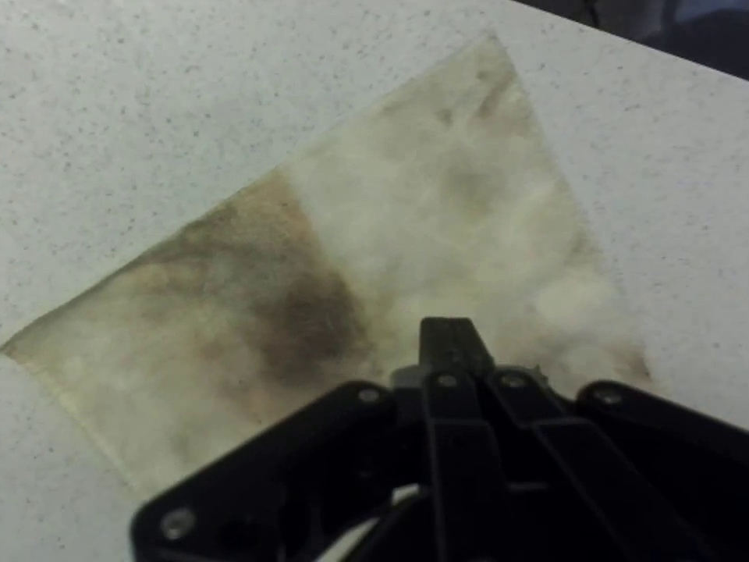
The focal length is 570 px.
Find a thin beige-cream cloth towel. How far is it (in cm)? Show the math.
Position in the image: (410, 223)
Endpoints: (118, 467), (576, 204)
Span in the image = sqrt((576 - 118)^2 + (467 - 204)^2) = 528 px
Actual span: about 29.3 cm
Depth = focal length * actual span / span in the image = 570 * 29.3 / 528 = 31.6 cm
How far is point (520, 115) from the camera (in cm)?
29.6
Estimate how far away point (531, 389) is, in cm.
12.4
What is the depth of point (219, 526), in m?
0.086
